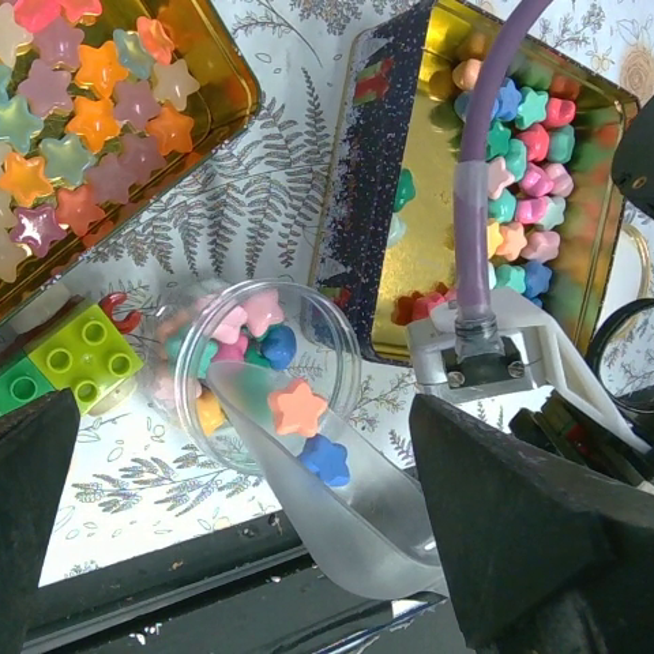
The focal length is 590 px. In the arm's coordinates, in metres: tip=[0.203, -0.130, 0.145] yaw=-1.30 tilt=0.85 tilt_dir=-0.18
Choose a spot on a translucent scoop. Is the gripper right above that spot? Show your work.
Translucent scoop: at (361, 518)
Where the gripper would land: (137, 354)
Gap right in the image ≈ 0.061 m
Gap up in the image ≈ -0.053 m
Image right, in the arm's axes = (cos(yaw), sin(yaw)) = (cos(-1.30), sin(-1.30)) = (0.267, -0.964)
Image up, in the arm's axes = (-sin(yaw), cos(yaw)) = (0.964, 0.267)
Move = gap right × image right + gap up × image up = 0.061 × (0.267, -0.964) + (-0.053) × (0.964, 0.267) = (-0.035, -0.073) m
New position = tip + move = (0.203, -0.130) + (-0.035, -0.073) = (0.168, -0.203) m
Distance to move = √((-0.035)² + (-0.073)²) = 0.081 m
Lined up (within 0.02 m)? 0.081 ≥ 0.02, so no
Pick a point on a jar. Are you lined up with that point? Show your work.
Jar: at (202, 312)
Where the gripper would land: (137, 354)
Gap right in the image ≈ 0.033 m
Gap up in the image ≈ 0.014 m
Image right, in the arm's axes = (cos(yaw), sin(yaw)) = (cos(-1.30), sin(-1.30)) = (0.267, -0.964)
Image up, in the arm's axes = (-sin(yaw), cos(yaw)) = (0.964, 0.267)
Move = gap right × image right + gap up × image up = 0.033 × (0.267, -0.964) + 0.014 × (0.964, 0.267) = (0.022, -0.028) m
New position = tip + move = (0.203, -0.130) + (0.022, -0.028) = (0.225, -0.158) m
Distance to move = √(0.022² + (-0.028)²) = 0.036 m
Lined up (within 0.02 m)? 0.036 ≥ 0.02, so no
